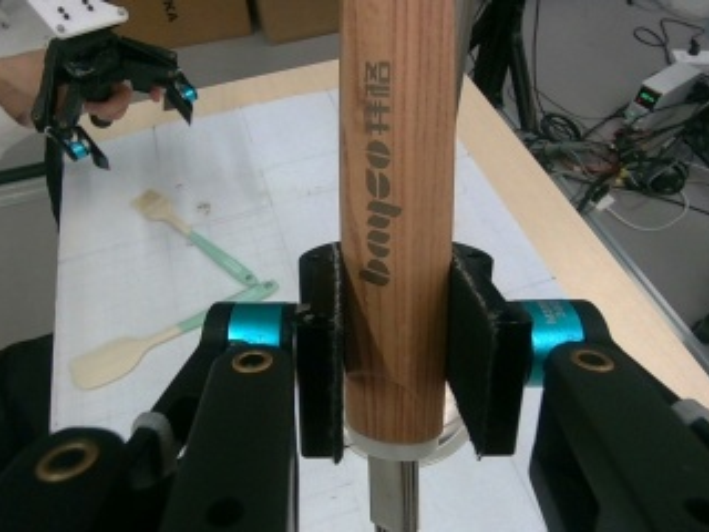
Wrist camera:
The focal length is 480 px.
[request] I'm trying to tell which is farther from the camera, pixel [692, 32] or pixel [189, 105]. Reply in plain English.
[reply] Checking pixel [692, 32] against pixel [189, 105], the farther from the camera turns out to be pixel [692, 32].
[request] I'm trying to tell which is farther from the camera, pixel [486, 72] or pixel [656, 366]. Reply in plain English.
[reply] Checking pixel [486, 72] against pixel [656, 366], the farther from the camera turns out to be pixel [486, 72].
[request] I'm trying to tell which is farther from the camera, pixel [85, 333] or pixel [470, 165]. Reply in plain English.
[reply] Checking pixel [85, 333] against pixel [470, 165], the farther from the camera turns out to be pixel [470, 165].
[request] Range to pixel [517, 72]? Report lengths in m. Reply in plain English.
[reply] The image puts pixel [517, 72] at a depth of 1.433 metres.
